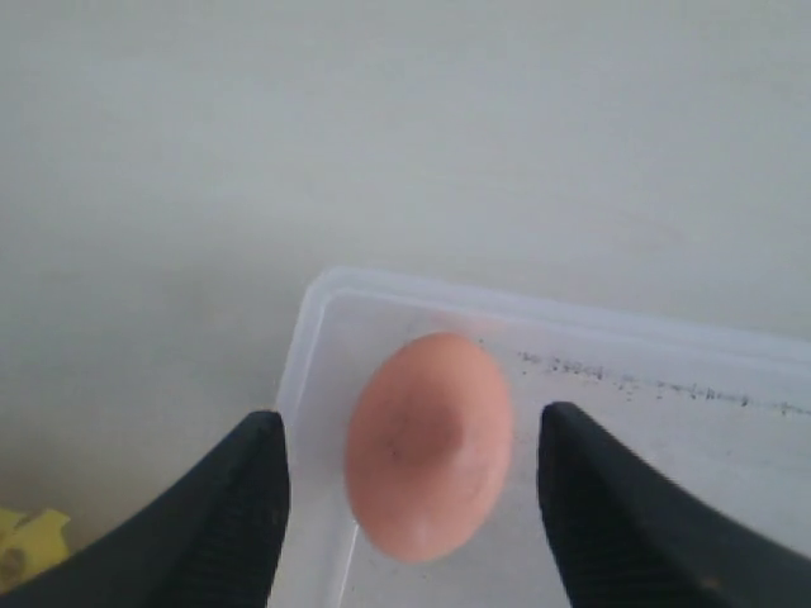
the egg camera distance (centimeters): 15
width across the egg (centimeters): 4
